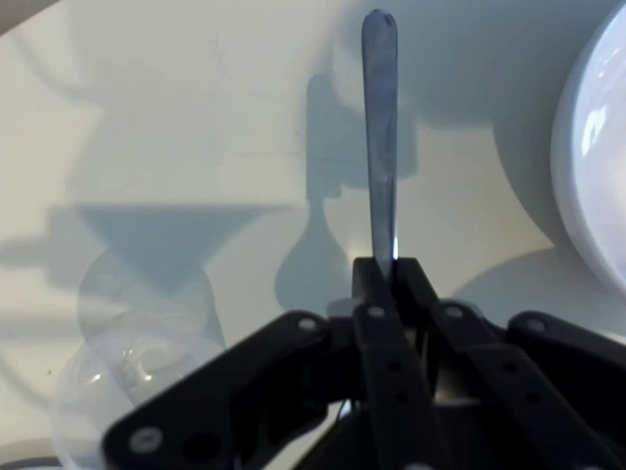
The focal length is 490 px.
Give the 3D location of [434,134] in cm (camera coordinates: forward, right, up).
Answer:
(26.5, 6.5, 5.4)

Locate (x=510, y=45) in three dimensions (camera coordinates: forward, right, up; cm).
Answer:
(26.6, 10.5, 10.1)

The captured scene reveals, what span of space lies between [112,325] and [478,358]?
211 millimetres

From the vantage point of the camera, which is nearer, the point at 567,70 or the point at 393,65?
the point at 393,65

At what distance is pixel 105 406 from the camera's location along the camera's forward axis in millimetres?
256

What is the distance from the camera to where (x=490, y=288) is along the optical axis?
26.5 cm

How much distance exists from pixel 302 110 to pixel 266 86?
0.91 inches

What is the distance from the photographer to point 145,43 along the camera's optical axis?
0.259 m

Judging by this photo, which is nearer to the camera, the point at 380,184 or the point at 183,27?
the point at 380,184

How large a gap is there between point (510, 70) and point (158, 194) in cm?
19.9

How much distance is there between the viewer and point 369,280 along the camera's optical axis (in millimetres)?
150

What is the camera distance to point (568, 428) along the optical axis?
0.079 m

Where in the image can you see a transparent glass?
[124,396]

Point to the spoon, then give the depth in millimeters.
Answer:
(381, 128), 179 millimeters

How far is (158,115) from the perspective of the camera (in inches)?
10.20

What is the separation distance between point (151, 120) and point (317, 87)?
90 mm

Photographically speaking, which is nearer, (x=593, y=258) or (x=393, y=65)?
(x=393, y=65)

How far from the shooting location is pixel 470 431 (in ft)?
0.293

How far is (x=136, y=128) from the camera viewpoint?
259 millimetres
